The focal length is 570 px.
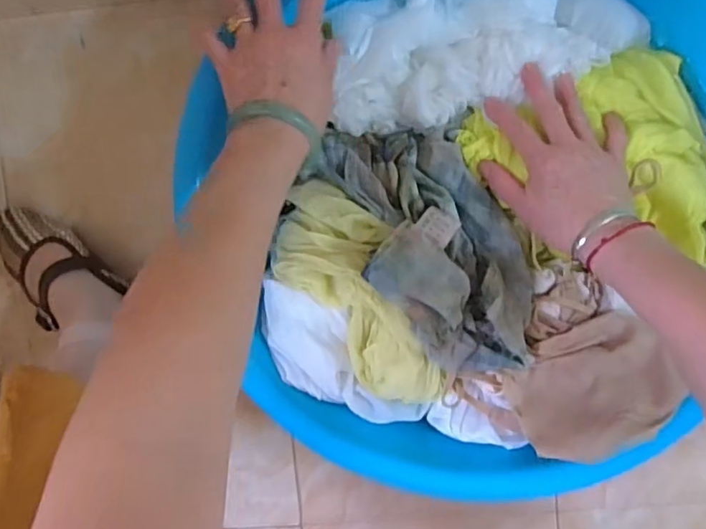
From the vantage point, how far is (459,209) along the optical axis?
0.484 m

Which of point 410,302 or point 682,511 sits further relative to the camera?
point 682,511

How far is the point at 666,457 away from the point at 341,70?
1.808ft

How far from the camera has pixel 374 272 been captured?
0.450 metres

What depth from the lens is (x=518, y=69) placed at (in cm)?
49.4

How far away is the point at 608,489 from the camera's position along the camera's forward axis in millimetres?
655

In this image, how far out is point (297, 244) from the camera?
0.495 m

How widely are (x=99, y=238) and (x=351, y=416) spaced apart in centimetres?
38.5

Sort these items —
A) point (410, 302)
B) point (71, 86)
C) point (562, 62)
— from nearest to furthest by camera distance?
point (410, 302), point (562, 62), point (71, 86)

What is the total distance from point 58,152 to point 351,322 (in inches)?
16.08

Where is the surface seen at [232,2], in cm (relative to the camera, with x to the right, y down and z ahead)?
(-9.2, -19.9, 43.2)

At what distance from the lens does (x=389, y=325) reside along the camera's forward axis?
479mm

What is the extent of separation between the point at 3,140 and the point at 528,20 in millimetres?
578

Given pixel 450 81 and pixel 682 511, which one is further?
pixel 682 511

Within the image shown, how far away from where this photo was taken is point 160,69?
65.1 cm

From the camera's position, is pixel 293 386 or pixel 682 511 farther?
pixel 682 511

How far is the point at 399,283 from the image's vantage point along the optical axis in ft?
1.451

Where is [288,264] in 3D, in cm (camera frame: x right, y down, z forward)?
(-5.4, 0.0, 48.1)

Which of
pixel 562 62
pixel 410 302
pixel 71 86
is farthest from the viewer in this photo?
pixel 71 86

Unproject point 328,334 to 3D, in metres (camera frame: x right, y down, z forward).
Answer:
(-0.021, 0.061, 0.495)

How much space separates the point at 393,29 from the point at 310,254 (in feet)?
0.677

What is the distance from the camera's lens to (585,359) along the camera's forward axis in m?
0.473

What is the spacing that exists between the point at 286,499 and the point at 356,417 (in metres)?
0.239
